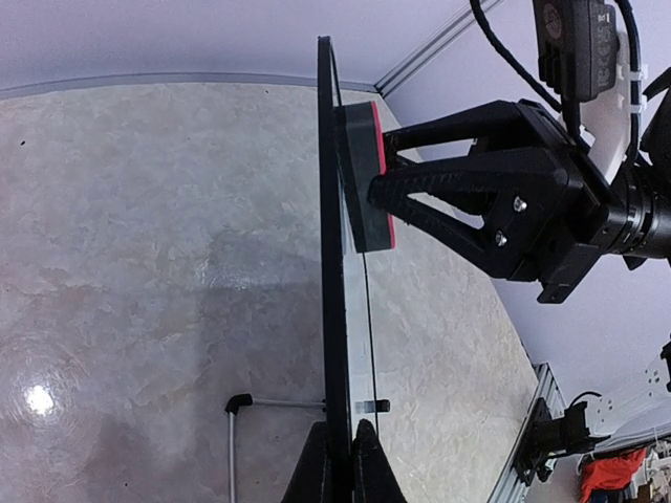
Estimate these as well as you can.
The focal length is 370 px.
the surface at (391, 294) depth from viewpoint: 48.0 cm
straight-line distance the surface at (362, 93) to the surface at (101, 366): 65.0 cm
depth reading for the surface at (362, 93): 69.0 cm
